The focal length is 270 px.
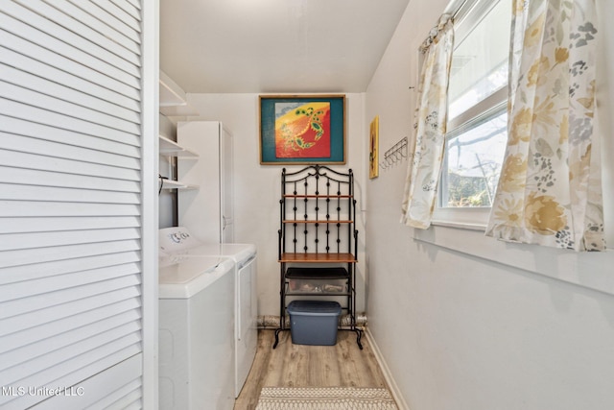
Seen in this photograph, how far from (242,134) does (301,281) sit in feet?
5.23

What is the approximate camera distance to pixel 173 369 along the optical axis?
1085mm

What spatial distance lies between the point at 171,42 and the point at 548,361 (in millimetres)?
2505

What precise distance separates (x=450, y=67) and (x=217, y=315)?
1.54 m

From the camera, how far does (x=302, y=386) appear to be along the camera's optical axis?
6.14 feet

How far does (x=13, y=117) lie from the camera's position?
0.58 meters

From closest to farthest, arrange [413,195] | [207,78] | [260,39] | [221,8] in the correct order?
[413,195]
[221,8]
[260,39]
[207,78]

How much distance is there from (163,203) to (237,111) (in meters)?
1.18

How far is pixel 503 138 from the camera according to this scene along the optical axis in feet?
2.89

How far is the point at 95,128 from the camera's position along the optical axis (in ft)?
2.39

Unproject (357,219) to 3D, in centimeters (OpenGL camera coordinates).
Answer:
(52, -15, -281)

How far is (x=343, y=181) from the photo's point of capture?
280cm

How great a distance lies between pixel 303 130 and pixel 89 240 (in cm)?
228

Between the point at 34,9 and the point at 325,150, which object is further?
the point at 325,150

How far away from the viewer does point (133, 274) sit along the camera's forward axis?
2.70 feet

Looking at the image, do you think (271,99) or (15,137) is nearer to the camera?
(15,137)

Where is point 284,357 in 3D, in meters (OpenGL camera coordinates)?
(-0.18, -1.24, -2.22)

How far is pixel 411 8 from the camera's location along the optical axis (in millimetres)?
1530

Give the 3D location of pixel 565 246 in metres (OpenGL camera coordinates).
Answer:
(0.51, -0.08, -0.54)

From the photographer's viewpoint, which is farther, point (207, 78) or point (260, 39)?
point (207, 78)

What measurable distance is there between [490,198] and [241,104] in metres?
2.49

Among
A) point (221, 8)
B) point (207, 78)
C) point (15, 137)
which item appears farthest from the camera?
point (207, 78)

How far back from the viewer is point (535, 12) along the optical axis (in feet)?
2.03
